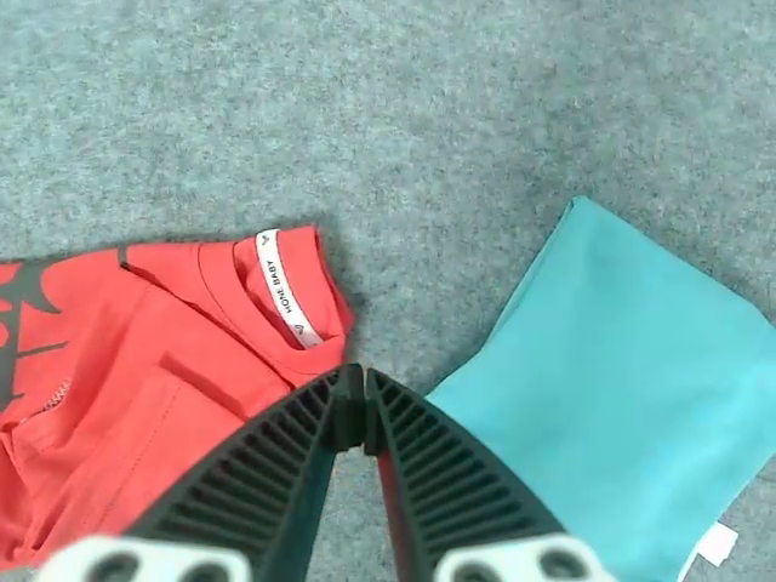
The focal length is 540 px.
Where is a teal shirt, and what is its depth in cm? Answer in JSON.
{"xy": [618, 384], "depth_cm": 25.1}
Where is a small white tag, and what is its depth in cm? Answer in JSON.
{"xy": [284, 300], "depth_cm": 25.9}
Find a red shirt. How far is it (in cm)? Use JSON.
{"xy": [141, 351], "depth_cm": 27.0}
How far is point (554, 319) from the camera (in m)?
0.251
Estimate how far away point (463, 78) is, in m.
0.286
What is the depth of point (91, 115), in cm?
27.3
